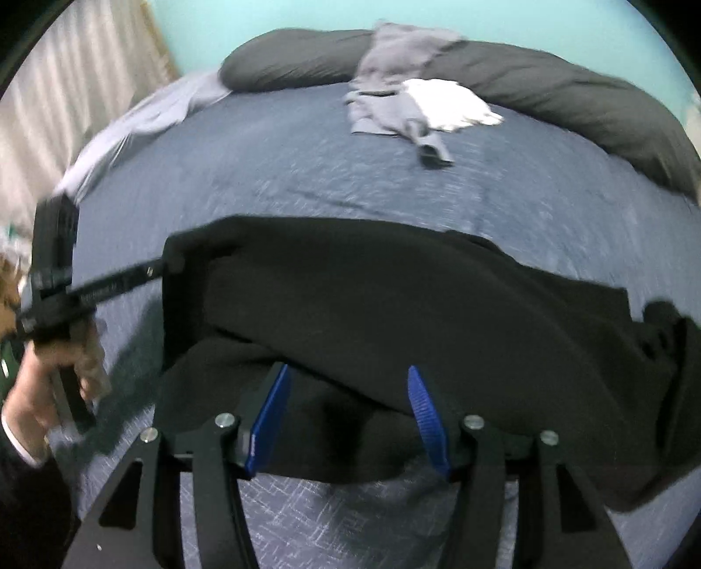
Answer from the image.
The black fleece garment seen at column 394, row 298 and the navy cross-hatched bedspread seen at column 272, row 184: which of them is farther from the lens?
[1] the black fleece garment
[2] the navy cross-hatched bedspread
2
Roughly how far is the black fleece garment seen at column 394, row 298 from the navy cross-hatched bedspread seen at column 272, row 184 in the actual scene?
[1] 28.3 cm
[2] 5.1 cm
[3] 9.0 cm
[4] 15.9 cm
1
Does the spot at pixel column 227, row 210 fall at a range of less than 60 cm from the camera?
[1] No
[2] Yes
2
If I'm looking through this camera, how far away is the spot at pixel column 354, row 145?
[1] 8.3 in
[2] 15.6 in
2
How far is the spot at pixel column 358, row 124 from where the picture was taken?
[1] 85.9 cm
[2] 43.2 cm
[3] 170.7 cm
2
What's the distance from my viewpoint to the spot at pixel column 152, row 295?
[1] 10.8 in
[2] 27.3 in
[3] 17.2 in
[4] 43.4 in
1
